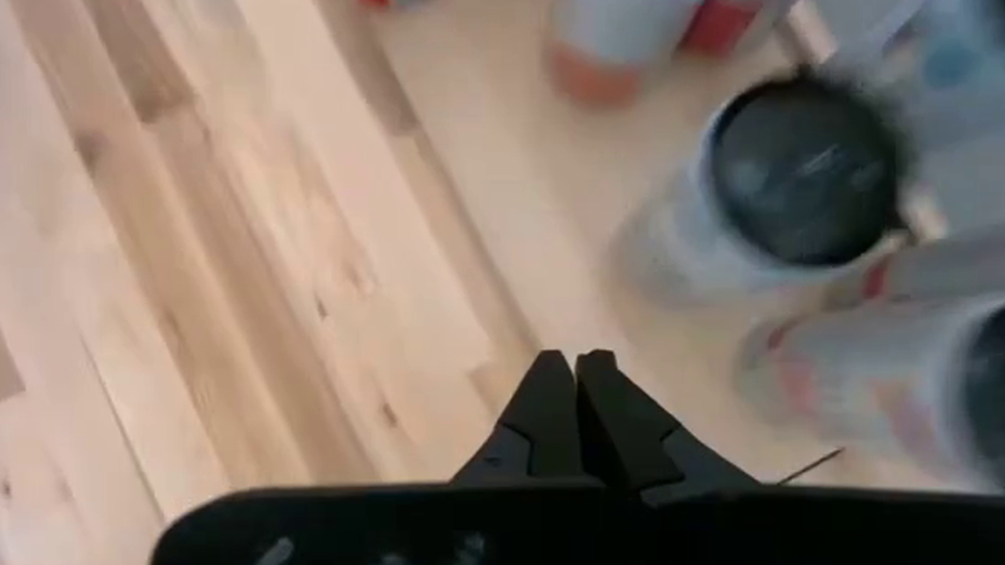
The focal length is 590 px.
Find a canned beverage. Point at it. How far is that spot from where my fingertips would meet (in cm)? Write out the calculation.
Where the fingertips would meet: pixel (576, 379), depth ≈ 10.9 cm
Canned beverage: pixel (945, 381), depth ≈ 14.8 cm
Ahead = object depth − fingertip depth = 14.8 − 10.9 = 3.9 cm
Right of the fingertips ≈ 9.8 cm
Down from the fingertips ≈ 0.8 cm
Total distance = √(ahead² + right² + down²) = √(3.9² + 9.8² + 0.8²) = 10.6 cm
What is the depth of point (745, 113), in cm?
16.0
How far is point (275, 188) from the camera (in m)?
0.364
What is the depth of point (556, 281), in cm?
30.6
